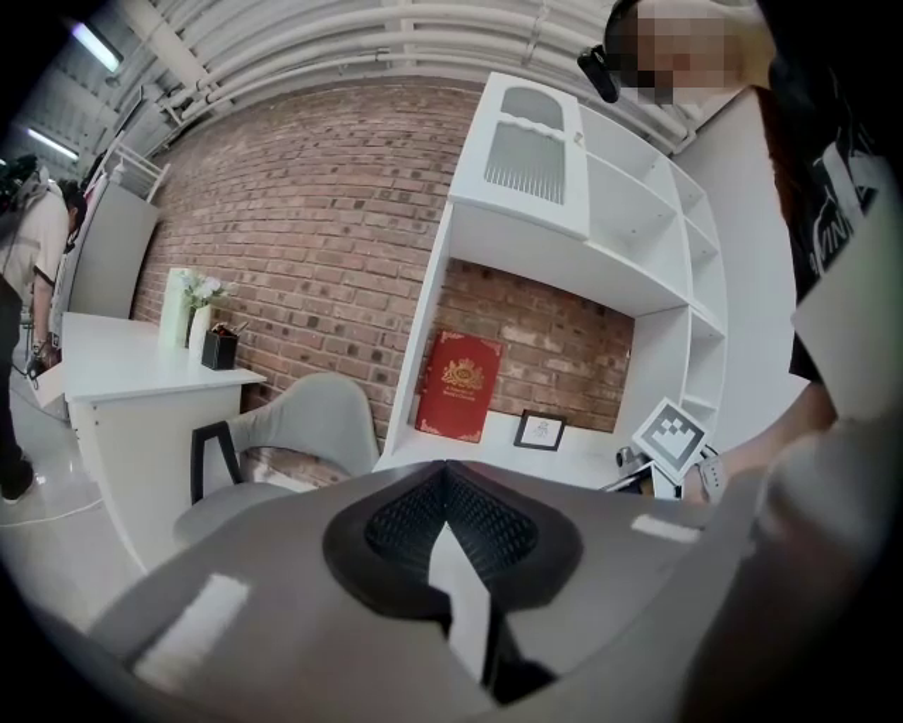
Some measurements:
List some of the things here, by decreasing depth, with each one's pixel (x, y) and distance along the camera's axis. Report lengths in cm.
1. grey chair: [326, 417]; 61.5 cm
2. white desk: [584, 458]; 57.6 cm
3. red certificate folder: [462, 372]; 54.6 cm

